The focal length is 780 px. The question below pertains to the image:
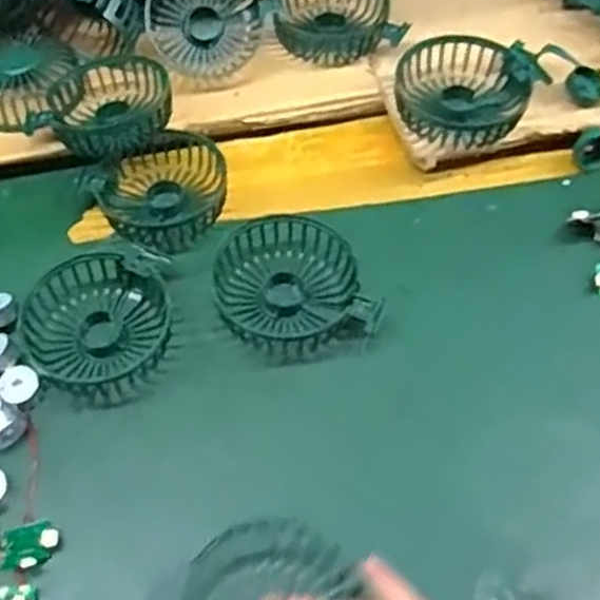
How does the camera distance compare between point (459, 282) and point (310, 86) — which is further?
point (310, 86)

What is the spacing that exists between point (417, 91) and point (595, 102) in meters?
0.124

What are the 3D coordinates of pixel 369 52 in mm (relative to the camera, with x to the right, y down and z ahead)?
(53, -191, 590)

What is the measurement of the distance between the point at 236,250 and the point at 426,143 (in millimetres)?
155

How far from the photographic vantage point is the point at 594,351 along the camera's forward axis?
48.1 centimetres

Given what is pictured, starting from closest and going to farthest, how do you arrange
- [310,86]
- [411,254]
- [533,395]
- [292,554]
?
[292,554], [533,395], [411,254], [310,86]

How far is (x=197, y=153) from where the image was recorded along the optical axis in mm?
559

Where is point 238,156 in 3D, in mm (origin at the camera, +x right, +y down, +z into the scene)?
(-45, -107, 567)

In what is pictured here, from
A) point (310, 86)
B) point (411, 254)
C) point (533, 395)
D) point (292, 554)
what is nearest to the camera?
point (292, 554)

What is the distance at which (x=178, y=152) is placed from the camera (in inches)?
21.92

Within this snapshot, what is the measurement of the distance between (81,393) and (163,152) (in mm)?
195

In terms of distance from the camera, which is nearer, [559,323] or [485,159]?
[559,323]

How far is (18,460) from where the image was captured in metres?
0.435

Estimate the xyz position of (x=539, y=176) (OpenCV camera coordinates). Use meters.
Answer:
(0.165, -0.088, 0.561)

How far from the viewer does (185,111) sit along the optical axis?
55.4 centimetres

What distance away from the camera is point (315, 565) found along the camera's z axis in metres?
0.397

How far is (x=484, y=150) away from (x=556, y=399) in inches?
6.75

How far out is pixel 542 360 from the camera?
48.4 centimetres

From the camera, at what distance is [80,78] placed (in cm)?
56.2

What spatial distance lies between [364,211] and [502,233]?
0.091 metres

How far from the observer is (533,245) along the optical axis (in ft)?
1.732

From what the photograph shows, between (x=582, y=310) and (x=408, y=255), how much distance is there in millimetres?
107
